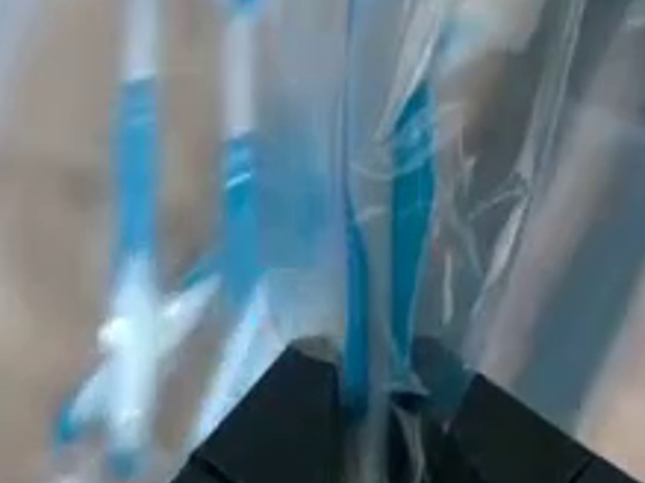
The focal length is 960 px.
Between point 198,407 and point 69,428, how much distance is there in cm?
4.1

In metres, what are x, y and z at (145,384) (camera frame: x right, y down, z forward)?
(-0.054, 0.043, 0.291)

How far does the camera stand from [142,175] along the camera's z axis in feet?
0.930

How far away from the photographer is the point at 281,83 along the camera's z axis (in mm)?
286

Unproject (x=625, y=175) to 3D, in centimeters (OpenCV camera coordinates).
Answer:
(10.5, -2.3, 33.8)

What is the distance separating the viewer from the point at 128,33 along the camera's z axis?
0.275 meters

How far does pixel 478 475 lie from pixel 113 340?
0.746ft

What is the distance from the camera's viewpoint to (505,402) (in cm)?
8.8

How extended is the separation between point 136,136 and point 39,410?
0.295ft

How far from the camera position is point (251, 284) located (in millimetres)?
297

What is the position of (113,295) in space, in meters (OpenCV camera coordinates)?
(-0.064, 0.016, 0.288)

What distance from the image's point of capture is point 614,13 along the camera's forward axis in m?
0.323

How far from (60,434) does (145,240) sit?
0.068m

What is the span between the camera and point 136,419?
29.0 cm

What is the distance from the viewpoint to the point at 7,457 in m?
0.294

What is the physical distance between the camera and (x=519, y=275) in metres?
0.338

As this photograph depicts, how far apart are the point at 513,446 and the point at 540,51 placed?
10.16 inches
